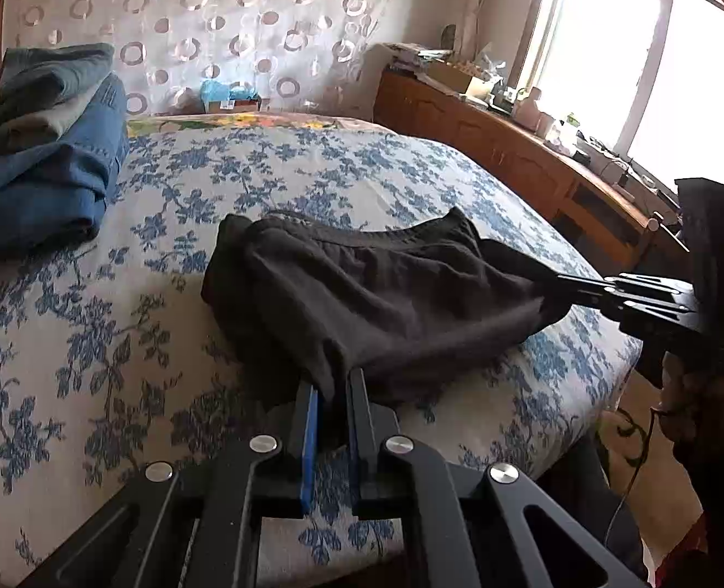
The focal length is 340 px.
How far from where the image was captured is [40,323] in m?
0.13

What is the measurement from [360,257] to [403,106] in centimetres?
202.2

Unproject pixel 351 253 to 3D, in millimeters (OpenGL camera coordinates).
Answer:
(-5, 20, -169)

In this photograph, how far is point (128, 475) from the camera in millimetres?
103

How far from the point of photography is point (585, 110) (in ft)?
4.38

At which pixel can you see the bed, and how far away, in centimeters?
(66,322), 14.1 centimeters

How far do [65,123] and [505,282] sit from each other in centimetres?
30.8

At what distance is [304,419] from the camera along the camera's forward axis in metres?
0.09

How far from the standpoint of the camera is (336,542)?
112 millimetres

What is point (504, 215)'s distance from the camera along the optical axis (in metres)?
0.40

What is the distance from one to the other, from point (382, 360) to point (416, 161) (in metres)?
0.38

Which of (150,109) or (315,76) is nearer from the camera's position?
(150,109)

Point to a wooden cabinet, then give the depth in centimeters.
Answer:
[506, 148], 136.7 centimeters

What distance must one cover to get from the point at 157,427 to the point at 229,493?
9.7 centimetres

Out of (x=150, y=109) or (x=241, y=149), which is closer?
(x=241, y=149)

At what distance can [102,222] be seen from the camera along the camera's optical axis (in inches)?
8.18

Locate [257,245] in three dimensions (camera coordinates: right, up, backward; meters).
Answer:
(-0.046, 0.022, -0.144)

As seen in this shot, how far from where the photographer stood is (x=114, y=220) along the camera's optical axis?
0.700ft

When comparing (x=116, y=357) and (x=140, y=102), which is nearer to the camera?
(x=116, y=357)
